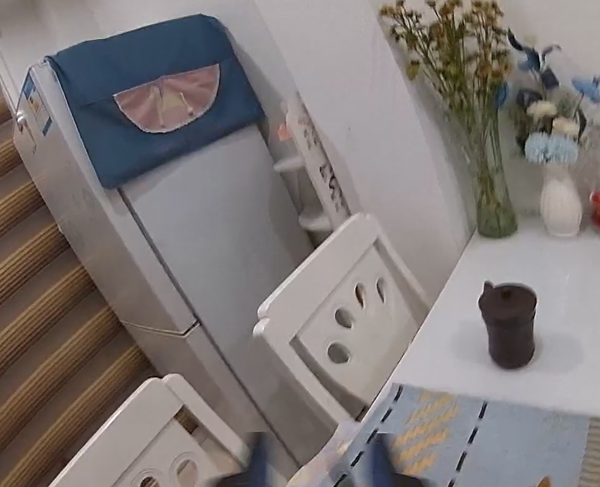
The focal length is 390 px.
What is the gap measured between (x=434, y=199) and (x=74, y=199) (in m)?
0.851

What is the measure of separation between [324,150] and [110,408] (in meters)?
1.193

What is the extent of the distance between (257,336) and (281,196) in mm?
693

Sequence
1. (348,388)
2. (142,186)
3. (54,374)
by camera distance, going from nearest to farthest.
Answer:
1. (348,388)
2. (142,186)
3. (54,374)

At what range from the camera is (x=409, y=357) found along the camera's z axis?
0.549 m

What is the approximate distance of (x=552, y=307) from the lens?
514 mm

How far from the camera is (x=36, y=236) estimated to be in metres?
1.175

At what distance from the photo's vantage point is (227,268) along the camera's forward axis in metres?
1.014

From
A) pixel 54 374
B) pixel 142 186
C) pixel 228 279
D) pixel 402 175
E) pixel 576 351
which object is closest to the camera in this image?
pixel 576 351

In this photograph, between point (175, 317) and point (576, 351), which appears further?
point (175, 317)

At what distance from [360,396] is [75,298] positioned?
3.772 ft

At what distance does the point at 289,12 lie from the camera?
2.338 feet

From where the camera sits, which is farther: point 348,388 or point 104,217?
point 104,217

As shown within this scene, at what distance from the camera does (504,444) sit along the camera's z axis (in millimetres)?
342

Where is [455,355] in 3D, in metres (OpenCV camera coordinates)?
(0.226, 0.153, 0.513)

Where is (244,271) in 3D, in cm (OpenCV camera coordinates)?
(-15.0, 7.5, 104.5)

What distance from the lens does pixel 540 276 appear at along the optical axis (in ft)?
1.953

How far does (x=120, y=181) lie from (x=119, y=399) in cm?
92.3

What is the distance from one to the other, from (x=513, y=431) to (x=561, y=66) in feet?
2.261

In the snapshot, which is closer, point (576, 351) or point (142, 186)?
point (576, 351)

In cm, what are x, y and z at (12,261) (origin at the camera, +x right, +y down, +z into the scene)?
(-100.3, -0.9, 110.0)

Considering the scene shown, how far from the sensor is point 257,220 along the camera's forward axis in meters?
1.089

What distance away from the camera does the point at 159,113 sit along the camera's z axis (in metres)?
0.878
